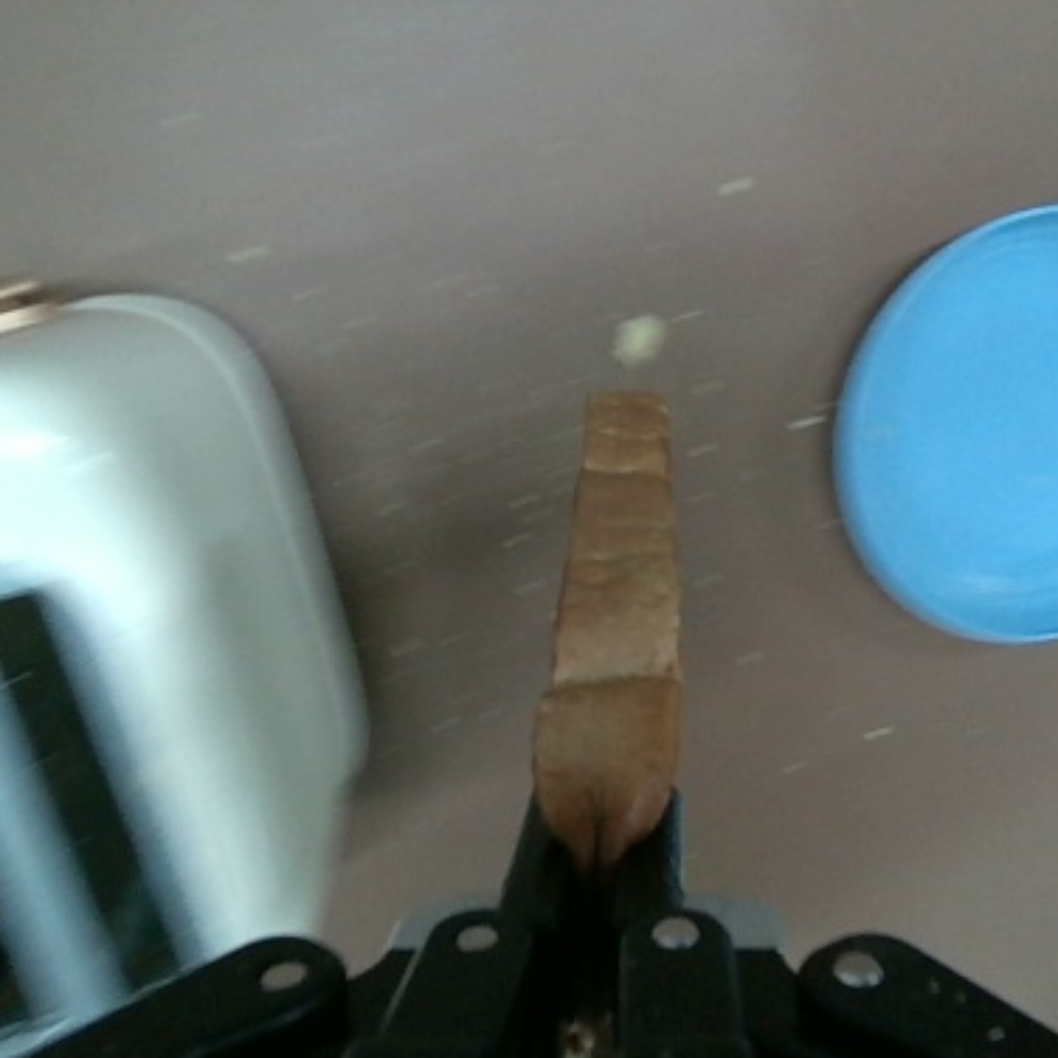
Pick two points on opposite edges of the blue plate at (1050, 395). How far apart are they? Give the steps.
Real span ≈ 19.7 cm
Edge pixels: (1048, 206), (1048, 637)
Span in pixels = 637 − 206 = 431 px
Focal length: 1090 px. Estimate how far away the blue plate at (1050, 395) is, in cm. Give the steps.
Distance from the camera = focal length × real span / span in pixels = 1090 × 19.7 / 431 = 49.8 cm
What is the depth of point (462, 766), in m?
0.488
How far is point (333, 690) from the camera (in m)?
0.432
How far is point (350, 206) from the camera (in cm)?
42.6
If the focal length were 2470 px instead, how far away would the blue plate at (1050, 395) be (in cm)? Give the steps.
Distance from the camera = focal length × real span / span in pixels = 2470 × 19.7 / 431 = 112.9 cm
